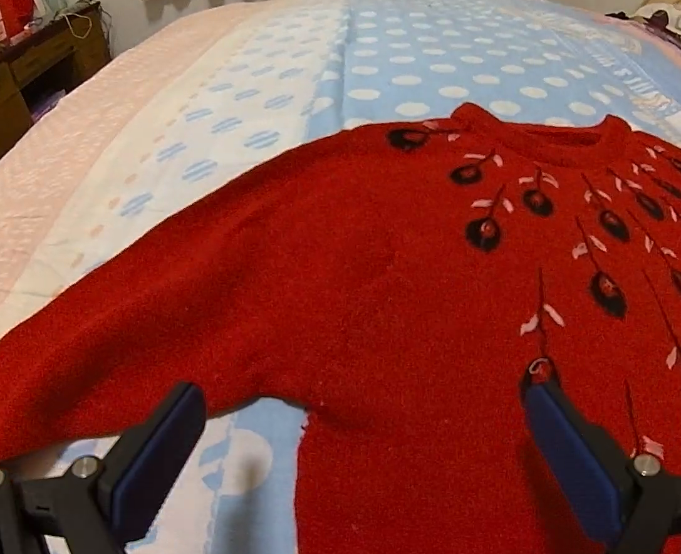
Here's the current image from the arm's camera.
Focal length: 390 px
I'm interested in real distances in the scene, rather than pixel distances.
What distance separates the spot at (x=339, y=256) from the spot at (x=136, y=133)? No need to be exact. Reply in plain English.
Taking depth into account, the spot at (x=339, y=256) and the spot at (x=136, y=133) are 12 inches apart.
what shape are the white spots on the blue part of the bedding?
they're round dots that look like ovals from this angle.
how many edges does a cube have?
twelve
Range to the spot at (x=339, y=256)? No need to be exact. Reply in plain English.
The depth of the spot at (x=339, y=256) is 8 inches.
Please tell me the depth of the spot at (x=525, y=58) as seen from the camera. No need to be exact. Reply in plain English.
The range from the camera to the spot at (x=525, y=58) is 16 inches.
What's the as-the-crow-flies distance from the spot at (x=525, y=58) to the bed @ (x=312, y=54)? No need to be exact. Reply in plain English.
The vector from the spot at (x=525, y=58) to the bed @ (x=312, y=54) has a length of 11 inches.
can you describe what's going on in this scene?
a red knit sweater with dark, flower-like decorations around the neck is laid out on a bed with pink, white and blue bedding. two dark gripper fingers with blue pads reach in from the bottom of the view. there's some brown wooden furniture in the top left corner.
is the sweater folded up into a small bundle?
no, it's spread out
